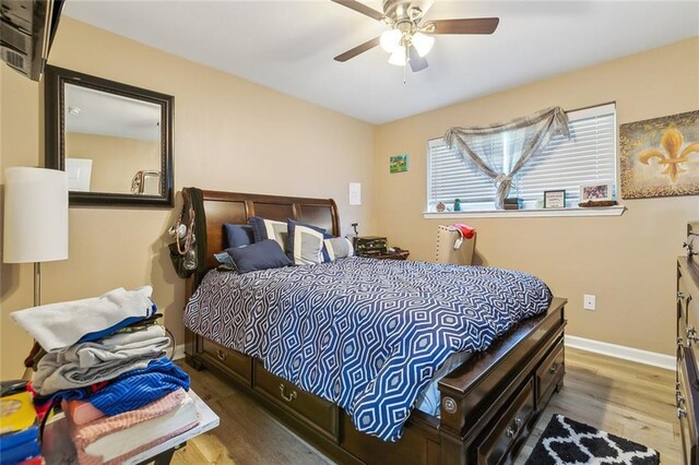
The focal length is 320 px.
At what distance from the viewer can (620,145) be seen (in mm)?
2754

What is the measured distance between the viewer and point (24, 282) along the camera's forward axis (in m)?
1.99

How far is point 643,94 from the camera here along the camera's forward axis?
2654 mm

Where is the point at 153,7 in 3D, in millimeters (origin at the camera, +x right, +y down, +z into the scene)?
(-1314, -1512, 2127)

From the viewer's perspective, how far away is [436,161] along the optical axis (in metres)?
4.02

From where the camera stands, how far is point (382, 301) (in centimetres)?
138

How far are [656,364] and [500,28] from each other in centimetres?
294

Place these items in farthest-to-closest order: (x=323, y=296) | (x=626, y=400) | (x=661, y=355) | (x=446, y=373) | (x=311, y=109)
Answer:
(x=311, y=109), (x=661, y=355), (x=626, y=400), (x=323, y=296), (x=446, y=373)

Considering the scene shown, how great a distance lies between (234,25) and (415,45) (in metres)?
1.34

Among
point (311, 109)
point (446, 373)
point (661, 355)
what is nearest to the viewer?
point (446, 373)

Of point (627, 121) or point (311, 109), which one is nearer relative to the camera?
point (627, 121)

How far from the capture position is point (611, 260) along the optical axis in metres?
2.82

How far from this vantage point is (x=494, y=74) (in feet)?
9.98

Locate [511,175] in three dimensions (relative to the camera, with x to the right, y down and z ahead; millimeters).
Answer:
(1716, -607, 3357)

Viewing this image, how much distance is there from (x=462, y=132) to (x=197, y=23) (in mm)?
2816

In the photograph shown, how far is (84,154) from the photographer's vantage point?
227cm

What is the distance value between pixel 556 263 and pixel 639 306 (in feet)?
2.23

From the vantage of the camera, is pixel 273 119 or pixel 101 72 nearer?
pixel 101 72

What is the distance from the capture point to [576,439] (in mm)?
1667

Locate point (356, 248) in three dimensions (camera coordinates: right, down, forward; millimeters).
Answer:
(86, 192, 3838)

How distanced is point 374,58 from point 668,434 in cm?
320

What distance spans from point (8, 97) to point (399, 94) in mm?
3122

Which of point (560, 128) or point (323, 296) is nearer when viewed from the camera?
point (323, 296)
